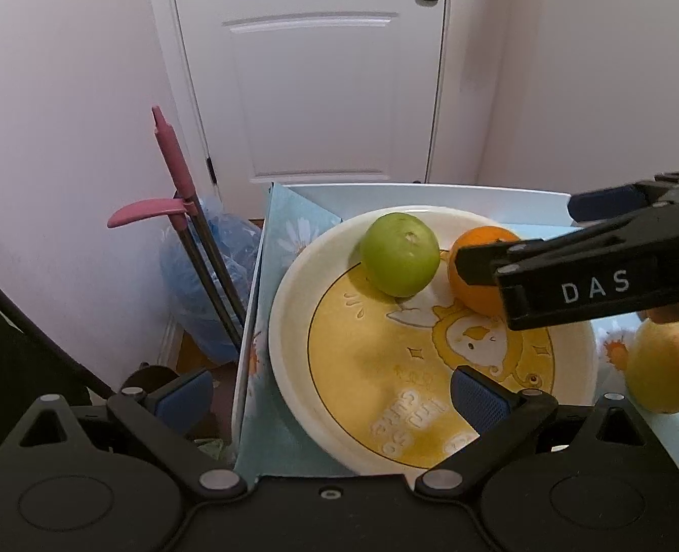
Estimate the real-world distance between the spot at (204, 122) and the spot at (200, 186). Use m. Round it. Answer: Looks like 0.26 meters.
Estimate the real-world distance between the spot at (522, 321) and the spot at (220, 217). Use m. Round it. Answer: Looks like 0.81 meters.
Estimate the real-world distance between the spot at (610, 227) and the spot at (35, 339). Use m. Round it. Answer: Looks like 0.45 meters.
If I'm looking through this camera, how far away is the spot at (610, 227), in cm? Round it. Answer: Maybe 10 centimeters.
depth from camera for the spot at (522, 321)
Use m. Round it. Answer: Depth: 0.11 meters.
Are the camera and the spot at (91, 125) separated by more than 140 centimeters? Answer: no
